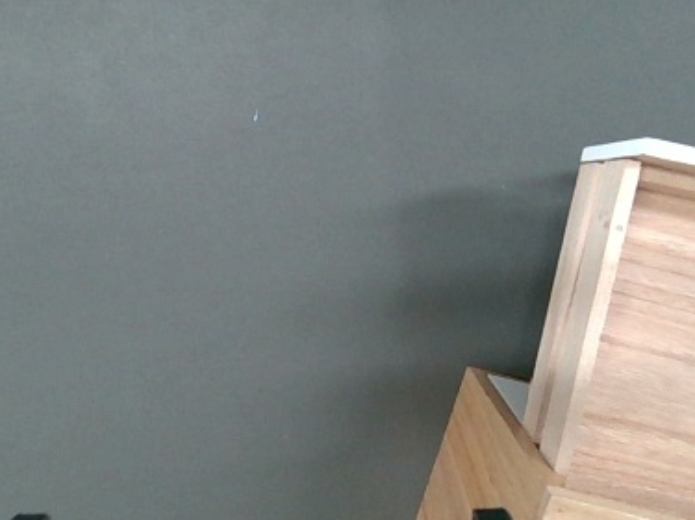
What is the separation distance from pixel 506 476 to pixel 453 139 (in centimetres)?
24.6

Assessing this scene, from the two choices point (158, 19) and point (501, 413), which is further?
point (158, 19)

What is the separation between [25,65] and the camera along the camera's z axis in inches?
20.39

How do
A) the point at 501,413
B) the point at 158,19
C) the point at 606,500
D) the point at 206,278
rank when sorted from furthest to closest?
1. the point at 206,278
2. the point at 158,19
3. the point at 501,413
4. the point at 606,500

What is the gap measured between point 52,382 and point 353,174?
0.291 meters

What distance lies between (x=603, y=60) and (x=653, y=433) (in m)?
0.267

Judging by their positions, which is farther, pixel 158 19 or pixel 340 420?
pixel 340 420

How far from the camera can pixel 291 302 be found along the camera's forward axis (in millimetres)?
559

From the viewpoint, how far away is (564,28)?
0.530 m

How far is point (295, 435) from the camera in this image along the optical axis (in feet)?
1.903

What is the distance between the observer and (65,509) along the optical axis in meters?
0.584

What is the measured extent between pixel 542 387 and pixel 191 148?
299mm

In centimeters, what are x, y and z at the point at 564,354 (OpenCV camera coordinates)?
(12.5, 5.5, 41.9)

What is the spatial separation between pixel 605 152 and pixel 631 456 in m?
0.197

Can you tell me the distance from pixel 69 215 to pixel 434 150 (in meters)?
0.281

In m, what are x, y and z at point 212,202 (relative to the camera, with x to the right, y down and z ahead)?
(-0.103, -0.043, 0.542)

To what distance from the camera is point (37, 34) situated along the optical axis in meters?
0.514

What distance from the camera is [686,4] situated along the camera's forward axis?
530 mm

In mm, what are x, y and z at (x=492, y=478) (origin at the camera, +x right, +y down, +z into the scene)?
(92, 140, 459)

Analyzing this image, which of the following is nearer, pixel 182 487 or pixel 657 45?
pixel 657 45

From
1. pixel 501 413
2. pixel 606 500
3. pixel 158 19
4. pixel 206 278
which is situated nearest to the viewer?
pixel 606 500

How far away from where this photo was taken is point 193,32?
51.9 cm

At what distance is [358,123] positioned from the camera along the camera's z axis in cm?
53.6
